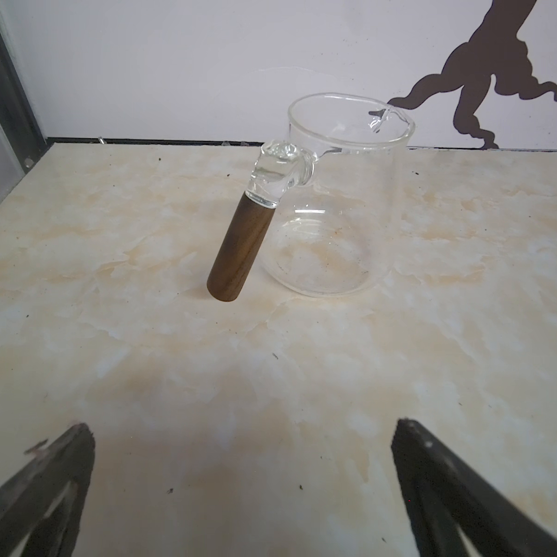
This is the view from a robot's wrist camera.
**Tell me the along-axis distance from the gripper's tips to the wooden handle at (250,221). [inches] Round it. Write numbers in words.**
Four inches.

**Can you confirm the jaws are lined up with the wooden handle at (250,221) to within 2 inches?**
Yes.

